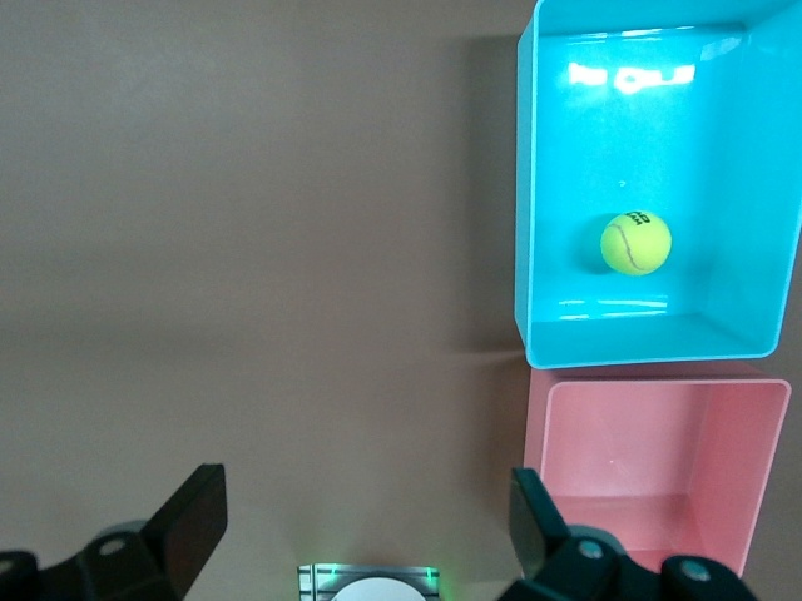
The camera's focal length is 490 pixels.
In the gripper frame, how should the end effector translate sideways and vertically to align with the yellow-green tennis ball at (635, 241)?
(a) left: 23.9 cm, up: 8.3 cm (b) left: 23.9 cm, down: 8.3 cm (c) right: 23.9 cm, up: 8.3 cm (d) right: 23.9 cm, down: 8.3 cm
c
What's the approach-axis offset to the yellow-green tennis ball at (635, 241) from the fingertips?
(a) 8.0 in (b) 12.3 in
b
